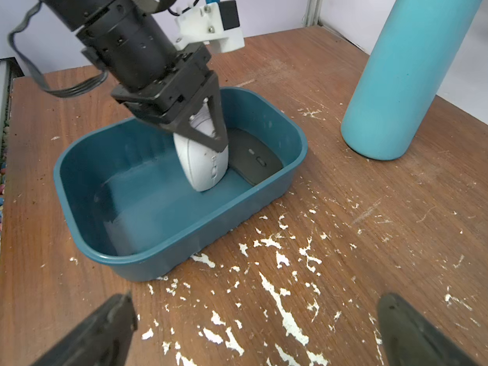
Is the gripper located left or right of the dark teal plastic storage box at <141, 221> in the camera view?
Right.
Does the white mouse at <204, 164> lie to the right of the gripper in the frame?
No.
To be placed on the dark teal plastic storage box at <141, 221>, does the white mouse at <204, 164> have to go down or up in the frame?
Down.
do the fingertips undershoot the dark teal plastic storage box at <141, 221> when the gripper goes 4.7 in forward?
Yes.
